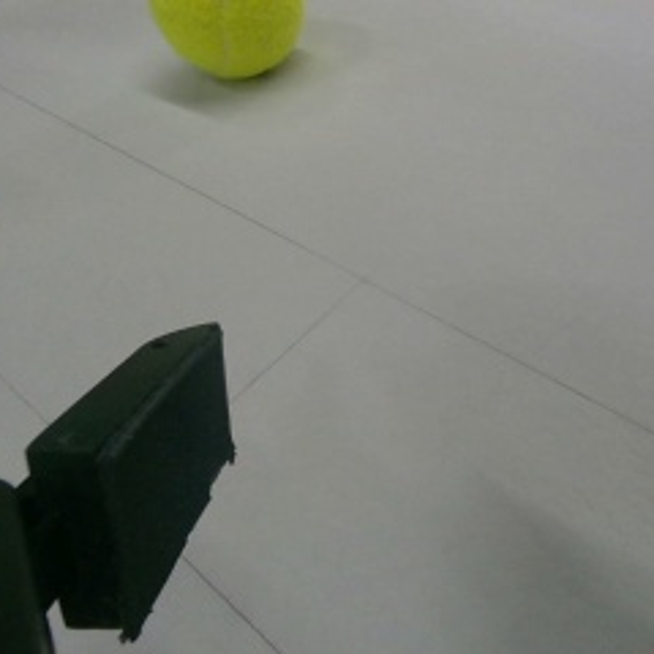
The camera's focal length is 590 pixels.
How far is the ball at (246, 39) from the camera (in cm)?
25.4
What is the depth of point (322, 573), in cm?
13.4
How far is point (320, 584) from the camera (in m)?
0.132
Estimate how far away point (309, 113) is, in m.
0.259
